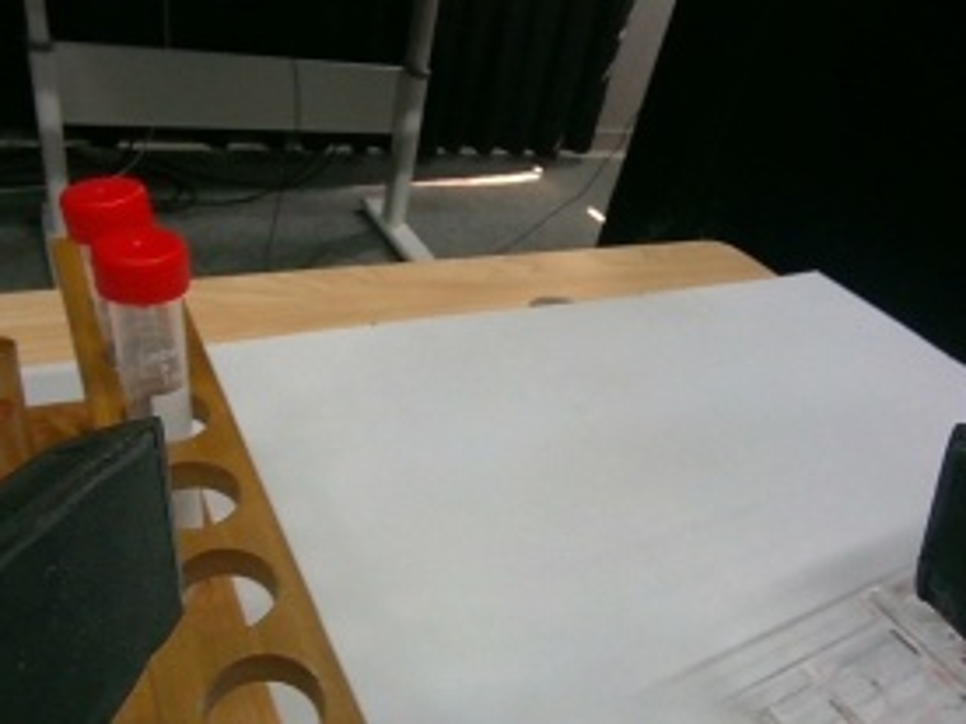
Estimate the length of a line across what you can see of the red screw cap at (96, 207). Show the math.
Real size ~ 2.1 cm
Edges: (63, 219), (146, 191)
Size in the image = sqrt((146 - 63)**2 + (219 - 191)**2) = 88 px
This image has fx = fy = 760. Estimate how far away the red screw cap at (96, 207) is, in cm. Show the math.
Depth = focal length * real size / size in the image = 760 * 2.1 / 88 = 18.1 cm
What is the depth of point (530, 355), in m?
0.427
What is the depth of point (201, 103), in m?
1.569
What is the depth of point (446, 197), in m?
2.185
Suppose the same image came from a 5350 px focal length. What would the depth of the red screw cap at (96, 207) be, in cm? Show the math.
Depth = focal length * real size / size in the image = 5350 * 2.1 / 88 = 127.7 cm
